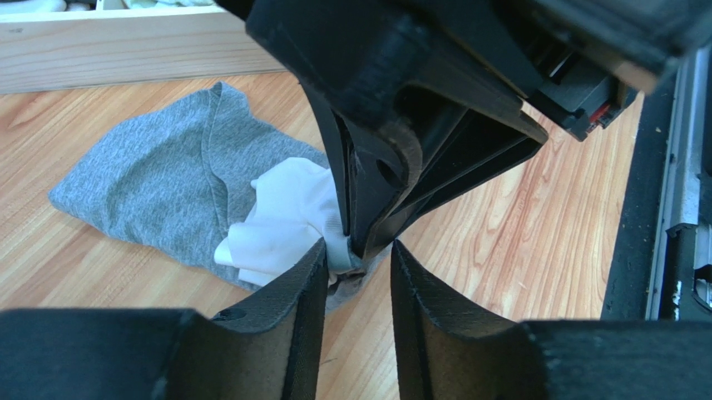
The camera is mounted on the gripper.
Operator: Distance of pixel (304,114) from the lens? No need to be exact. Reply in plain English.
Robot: The distance between the lens and pixel (304,114) is 25 cm.
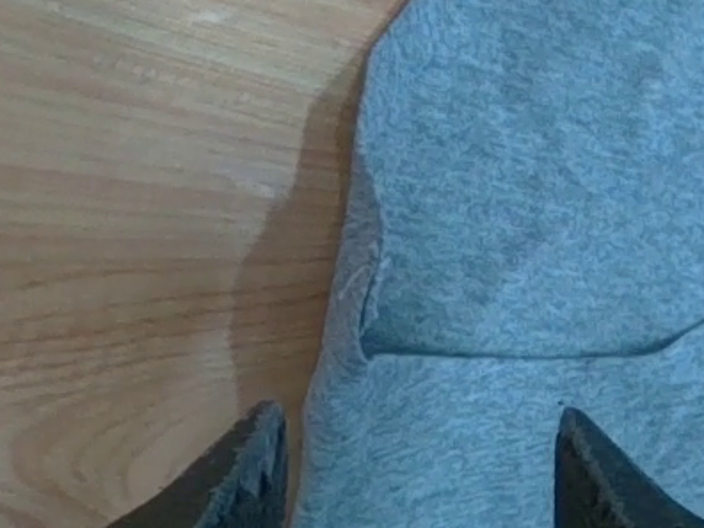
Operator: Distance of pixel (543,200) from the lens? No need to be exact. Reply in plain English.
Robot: The distance between the lens and pixel (543,200) is 22 cm.
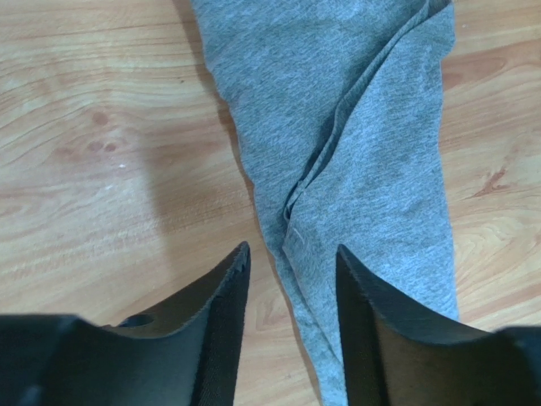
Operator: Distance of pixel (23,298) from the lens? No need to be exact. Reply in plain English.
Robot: The distance between the lens and pixel (23,298) is 15 cm.
